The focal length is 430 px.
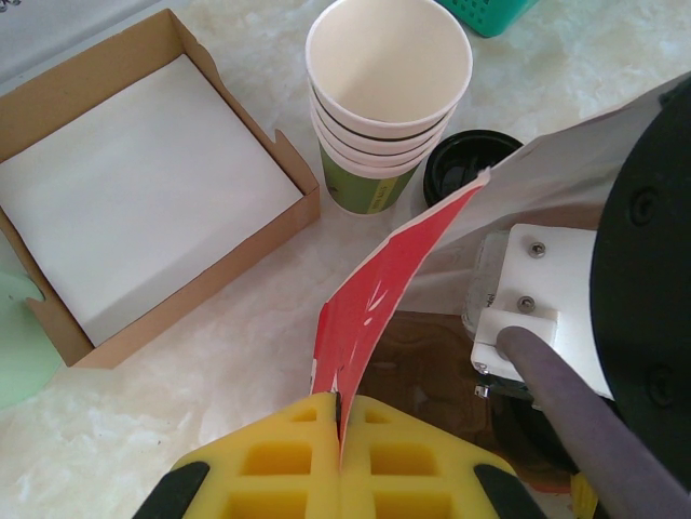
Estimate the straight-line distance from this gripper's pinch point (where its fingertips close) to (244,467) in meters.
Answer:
0.03

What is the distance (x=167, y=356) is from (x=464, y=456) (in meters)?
0.30

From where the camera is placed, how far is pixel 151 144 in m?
0.36

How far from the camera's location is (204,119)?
37.4 centimetres

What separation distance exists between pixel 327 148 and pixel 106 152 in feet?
0.71

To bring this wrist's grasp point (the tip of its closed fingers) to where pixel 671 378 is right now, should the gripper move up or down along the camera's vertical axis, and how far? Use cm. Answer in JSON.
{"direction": "up", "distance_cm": 1.9}

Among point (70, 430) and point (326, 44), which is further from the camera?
point (70, 430)

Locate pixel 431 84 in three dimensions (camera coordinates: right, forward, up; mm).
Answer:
(58, 264, 111)

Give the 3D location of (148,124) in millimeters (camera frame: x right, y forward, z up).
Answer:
(-166, 370, 121)

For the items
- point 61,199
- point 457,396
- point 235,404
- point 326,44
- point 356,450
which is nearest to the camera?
point 356,450

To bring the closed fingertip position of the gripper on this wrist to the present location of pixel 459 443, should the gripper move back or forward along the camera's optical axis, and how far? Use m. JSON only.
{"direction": "back", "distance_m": 0.023}

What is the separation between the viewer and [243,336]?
333mm

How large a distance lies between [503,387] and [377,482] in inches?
4.07

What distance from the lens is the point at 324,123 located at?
0.776ft

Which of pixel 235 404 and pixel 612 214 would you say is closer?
pixel 612 214

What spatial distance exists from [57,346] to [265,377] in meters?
0.14

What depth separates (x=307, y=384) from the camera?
1.062ft

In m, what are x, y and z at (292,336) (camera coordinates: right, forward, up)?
(-0.036, 0.334, -0.058)

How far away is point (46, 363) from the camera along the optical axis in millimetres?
309

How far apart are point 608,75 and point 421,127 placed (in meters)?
0.32

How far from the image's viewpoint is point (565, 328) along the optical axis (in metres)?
0.13

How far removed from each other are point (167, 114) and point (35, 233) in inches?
5.77

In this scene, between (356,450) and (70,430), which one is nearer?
(356,450)

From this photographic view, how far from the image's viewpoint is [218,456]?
0.217ft

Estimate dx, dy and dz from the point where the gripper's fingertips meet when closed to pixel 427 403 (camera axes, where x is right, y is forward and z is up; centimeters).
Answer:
(6.3, 21.3, -6.8)

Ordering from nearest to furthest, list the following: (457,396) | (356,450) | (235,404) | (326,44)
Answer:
1. (356,450)
2. (326,44)
3. (457,396)
4. (235,404)

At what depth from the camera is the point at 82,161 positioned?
0.36m
